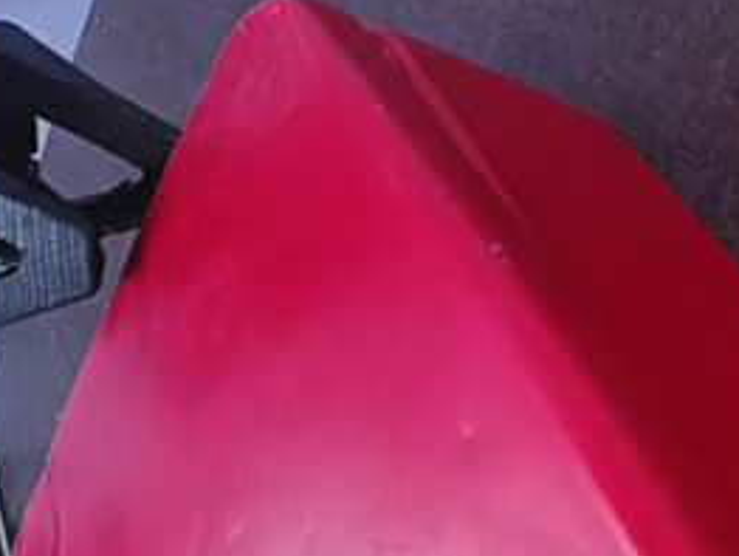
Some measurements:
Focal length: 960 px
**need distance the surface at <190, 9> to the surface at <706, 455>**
Close to 14.3 inches.

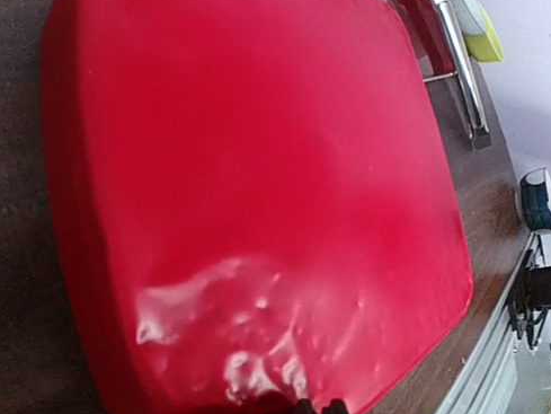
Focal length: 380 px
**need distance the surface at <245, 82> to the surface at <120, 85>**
Close to 1.5 inches.

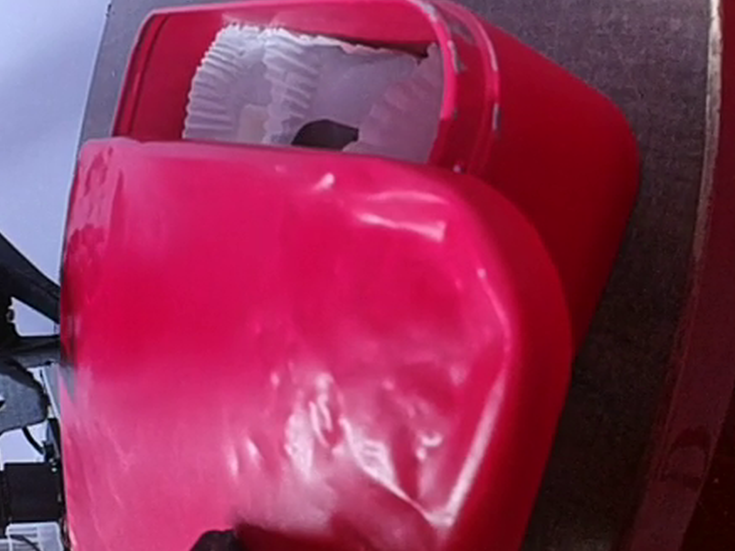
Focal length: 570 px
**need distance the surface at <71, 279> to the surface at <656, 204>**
Close to 7.0 inches.

